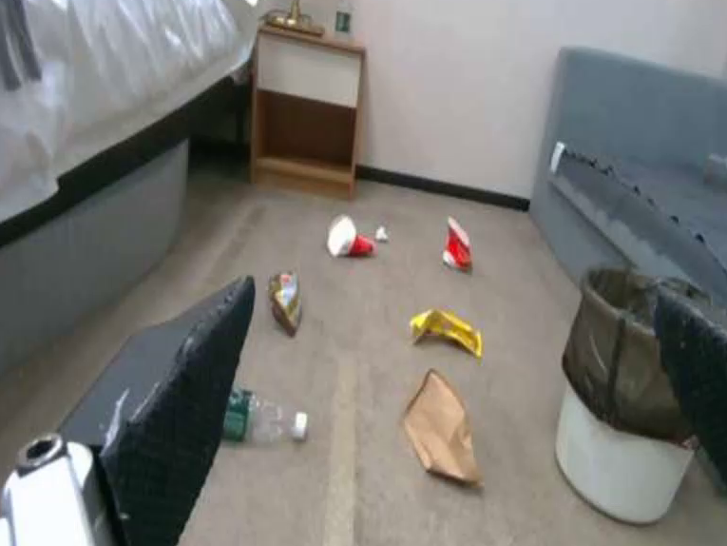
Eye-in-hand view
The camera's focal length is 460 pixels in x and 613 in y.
Out of the spot at (211,41) and the spot at (289,190), which one is the farther away?
the spot at (289,190)
Let me know the depth of the spot at (406,337). Use feet.
3.4 feet
is the spot at (562,19) nearer to camera compared to the spot at (4,324)
no
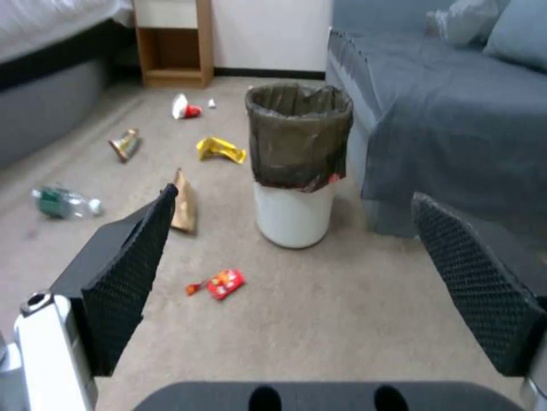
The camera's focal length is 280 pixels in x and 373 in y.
Out of the spot at (261,68) and the spot at (263,318), which one is the farther away?
the spot at (261,68)
Let me know the depth of the spot at (238,265). Use feet.
2.1 feet
is the spot at (358,112) nearer to camera compared to the spot at (44,151)
yes
